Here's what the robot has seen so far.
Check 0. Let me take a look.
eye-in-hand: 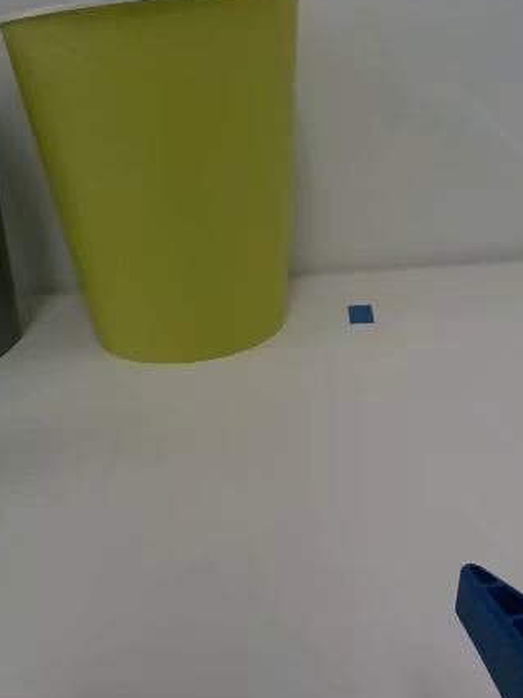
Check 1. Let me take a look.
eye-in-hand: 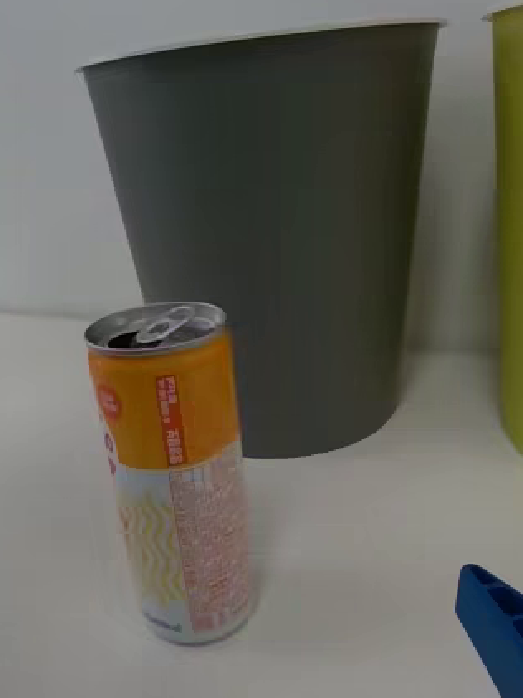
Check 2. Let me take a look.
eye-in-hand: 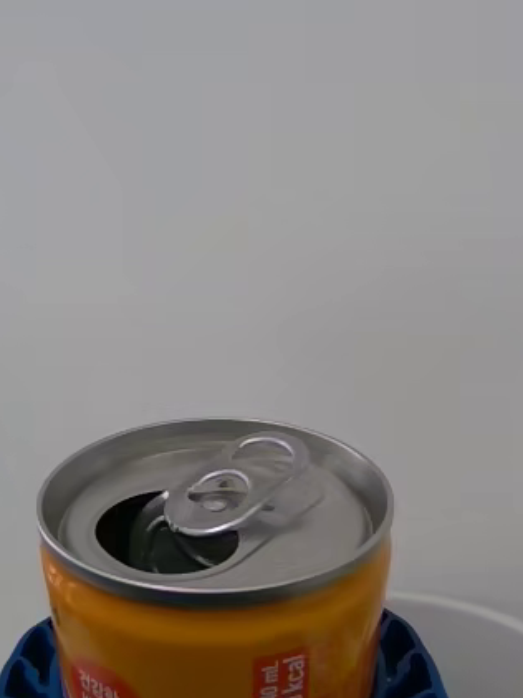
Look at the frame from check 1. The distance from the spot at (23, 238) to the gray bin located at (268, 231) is 44.1 centimetres.
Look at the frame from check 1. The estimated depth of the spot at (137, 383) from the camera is 21.3 centimetres.
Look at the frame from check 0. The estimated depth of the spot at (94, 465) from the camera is 36.3 centimetres.
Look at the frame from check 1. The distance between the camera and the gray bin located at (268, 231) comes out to 33.2 centimetres.
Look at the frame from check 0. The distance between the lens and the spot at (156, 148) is 40.3 centimetres.
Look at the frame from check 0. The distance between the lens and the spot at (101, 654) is 24.3 centimetres.
